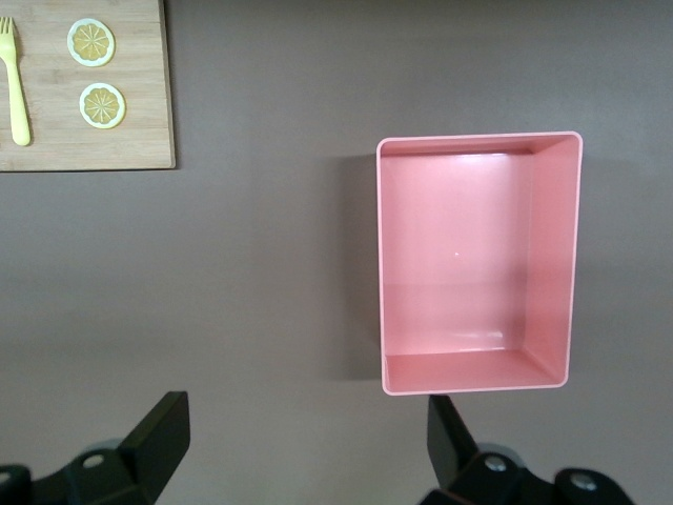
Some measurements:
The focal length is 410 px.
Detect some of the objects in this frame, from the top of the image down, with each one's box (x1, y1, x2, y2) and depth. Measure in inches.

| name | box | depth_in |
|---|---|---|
| wooden cutting board | [0, 0, 175, 171] | 21.0 |
| lemon slice | [67, 18, 116, 67] | 20.6 |
| lemon slice | [80, 83, 126, 129] | 21.2 |
| pink plastic bin | [378, 132, 583, 395] | 23.2 |

